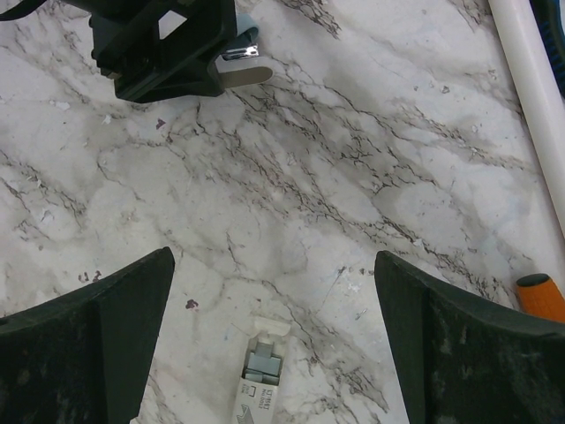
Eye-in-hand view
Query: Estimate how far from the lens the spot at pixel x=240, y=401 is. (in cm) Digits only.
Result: 24.6
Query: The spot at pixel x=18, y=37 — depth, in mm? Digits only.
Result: 304
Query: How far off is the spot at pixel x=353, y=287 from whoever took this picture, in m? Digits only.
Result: 0.274
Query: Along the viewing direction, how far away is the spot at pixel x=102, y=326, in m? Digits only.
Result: 0.094
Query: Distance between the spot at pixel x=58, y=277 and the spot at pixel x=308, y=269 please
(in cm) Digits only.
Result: 20.1
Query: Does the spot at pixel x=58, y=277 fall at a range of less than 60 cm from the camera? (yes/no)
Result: Yes
